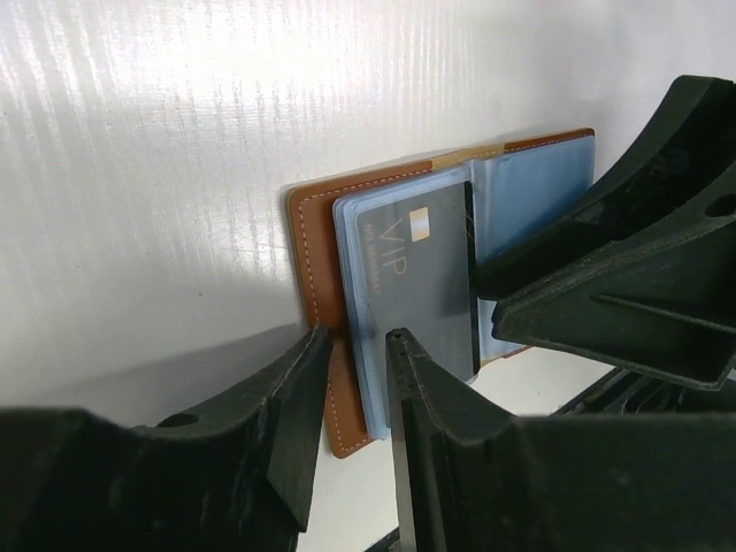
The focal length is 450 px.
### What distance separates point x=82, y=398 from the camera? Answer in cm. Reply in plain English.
The distance between the camera and point x=82, y=398 comes out to 11.5 centimetres.

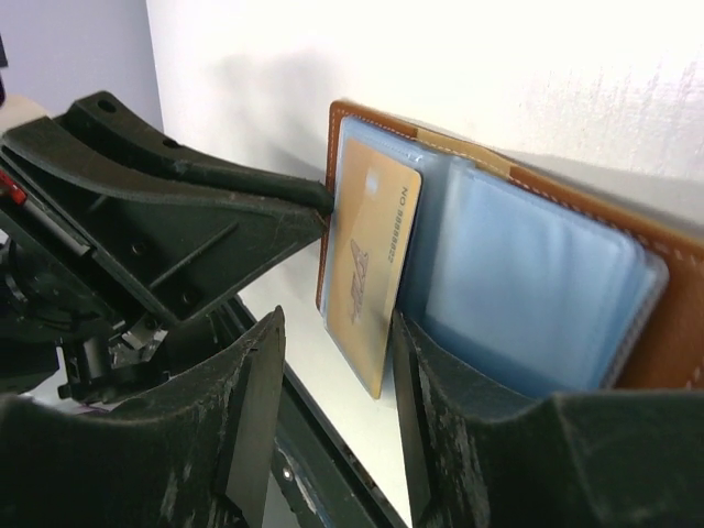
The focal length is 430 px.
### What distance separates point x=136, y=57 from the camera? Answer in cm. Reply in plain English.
The distance between the camera and point x=136, y=57 comes out to 57.8 centimetres.

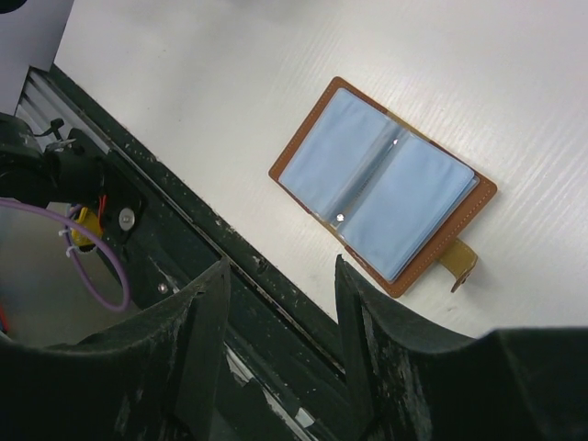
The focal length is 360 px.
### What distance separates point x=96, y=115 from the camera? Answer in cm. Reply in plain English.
The distance between the camera and point x=96, y=115 comes out to 49.3 centimetres.

